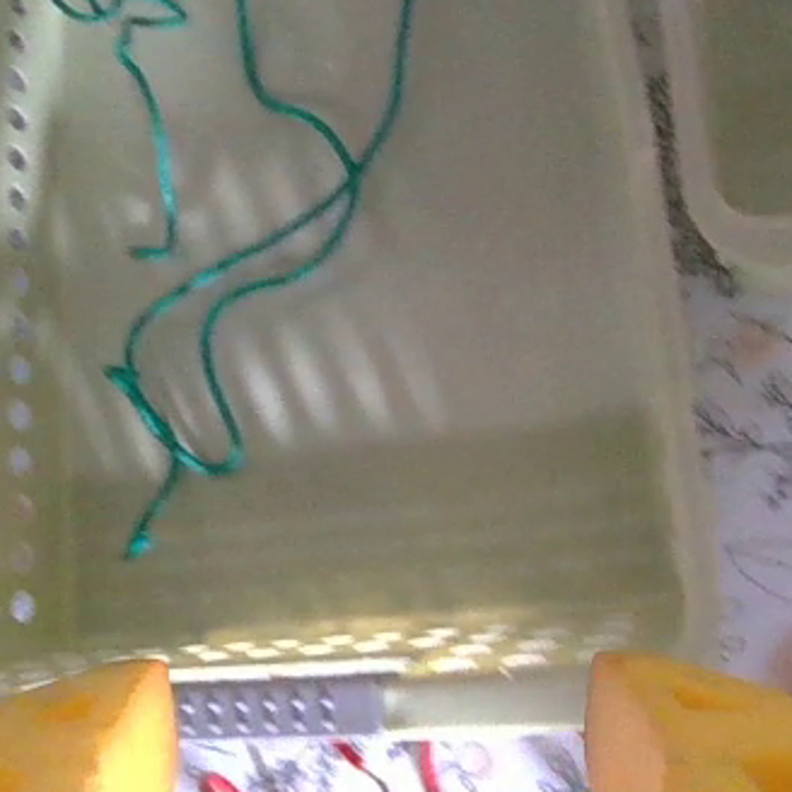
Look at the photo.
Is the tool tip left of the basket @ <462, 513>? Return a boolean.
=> True
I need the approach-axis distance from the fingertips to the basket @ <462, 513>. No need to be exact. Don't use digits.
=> One hundred fifty-one millimetres.
